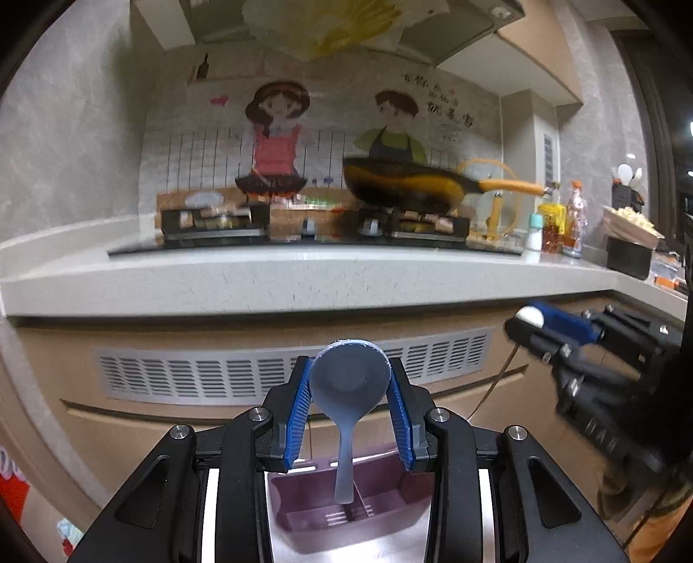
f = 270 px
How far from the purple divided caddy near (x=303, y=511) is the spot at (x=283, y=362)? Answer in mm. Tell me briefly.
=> About 216 mm.
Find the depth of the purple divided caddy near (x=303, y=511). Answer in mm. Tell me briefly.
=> Its depth is about 266 mm.
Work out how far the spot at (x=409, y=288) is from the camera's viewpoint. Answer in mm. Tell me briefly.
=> 275 mm, roughly.
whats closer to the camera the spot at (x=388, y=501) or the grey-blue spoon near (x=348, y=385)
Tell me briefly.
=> The grey-blue spoon near (x=348, y=385) is the nearer one.
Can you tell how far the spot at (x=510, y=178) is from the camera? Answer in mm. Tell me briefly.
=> It's 882 mm away.
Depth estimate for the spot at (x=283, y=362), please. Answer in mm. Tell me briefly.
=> The depth is 287 mm.
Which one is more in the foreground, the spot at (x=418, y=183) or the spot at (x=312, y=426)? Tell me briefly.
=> It's the spot at (x=312, y=426).
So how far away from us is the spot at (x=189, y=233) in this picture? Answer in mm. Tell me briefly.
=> 406 mm.
